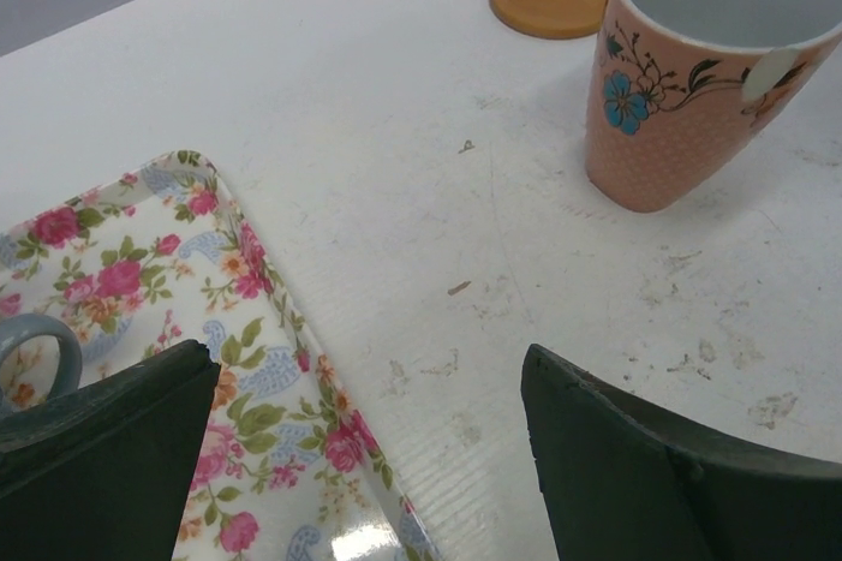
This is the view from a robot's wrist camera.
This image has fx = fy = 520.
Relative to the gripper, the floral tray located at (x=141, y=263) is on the left.
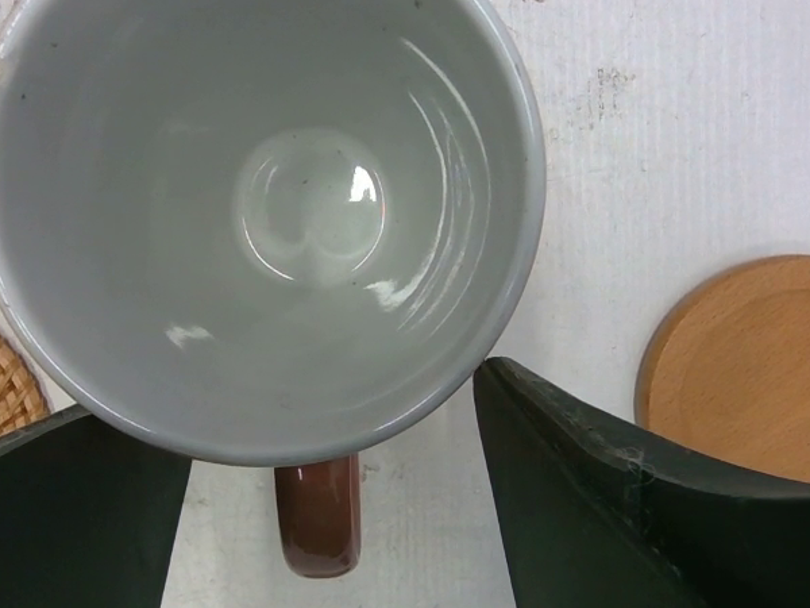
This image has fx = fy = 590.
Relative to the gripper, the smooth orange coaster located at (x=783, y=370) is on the right.
